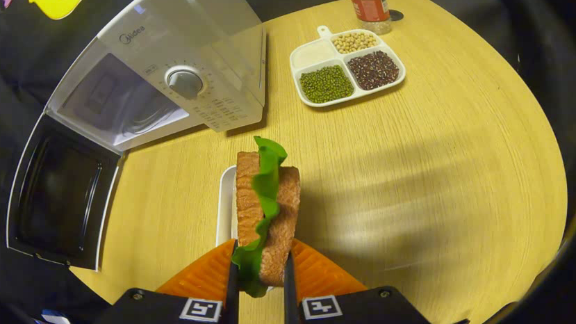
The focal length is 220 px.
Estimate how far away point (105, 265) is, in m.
0.365
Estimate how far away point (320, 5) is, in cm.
41.4
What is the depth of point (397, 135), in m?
0.212
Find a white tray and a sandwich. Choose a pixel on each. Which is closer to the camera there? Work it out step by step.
White tray: pixel (316, 53), depth ≈ 32.1 cm
Sandwich: pixel (267, 181), depth ≈ 11.7 cm
Depths: 11.7 < 32.1
Closer to the camera: sandwich
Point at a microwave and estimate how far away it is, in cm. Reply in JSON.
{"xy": [165, 76], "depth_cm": 22.7}
